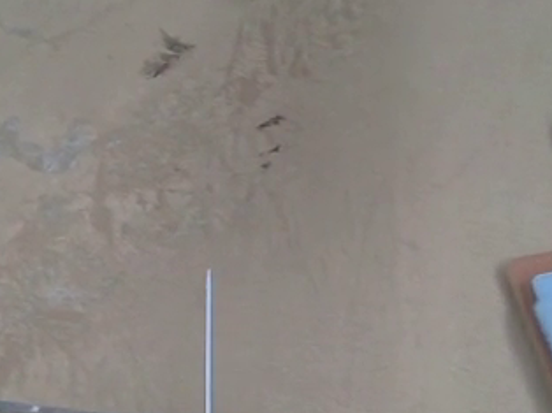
i need the depth for the spot at <484, 199>
(in centimeters) Just the number.
27.9
From where the camera sits, does the spot at <53, 11> lie nearer than the spot at <526, 303>?
no
Between the spot at <46, 318> and the spot at <380, 79>, which is further from where the shot was taken?
spot at <380, 79>
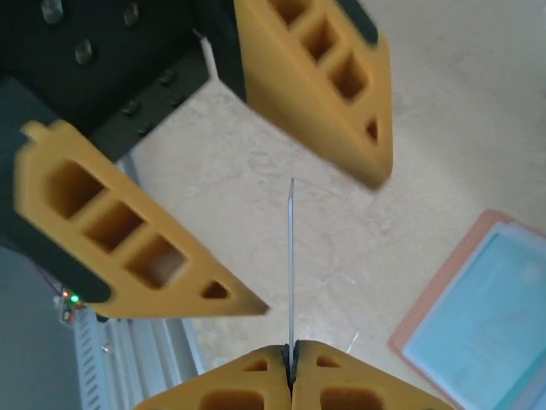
i need the depth for the spot at <301, 356>
(in centimeters) Just the number.
8.1
From where the camera sits, does the spot at <265, 232> lie nearer than the spot at <467, 249>?
no
Between the spot at <194, 373> and the spot at <25, 400>, which is further from where the shot was taken?
spot at <25, 400>
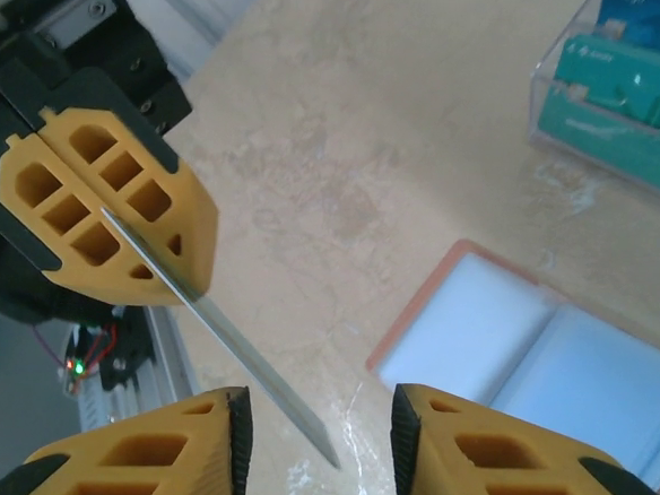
i need the depth for the spot at <528, 322>
(in centimeters) Just the number.
24.2
From where the camera sits, does the spot at <257, 191> lie nearer than the spot at <213, 450>?
no
Between the spot at <304, 96> and the spot at <362, 305>, which is further from where the shot was taken?
spot at <304, 96>
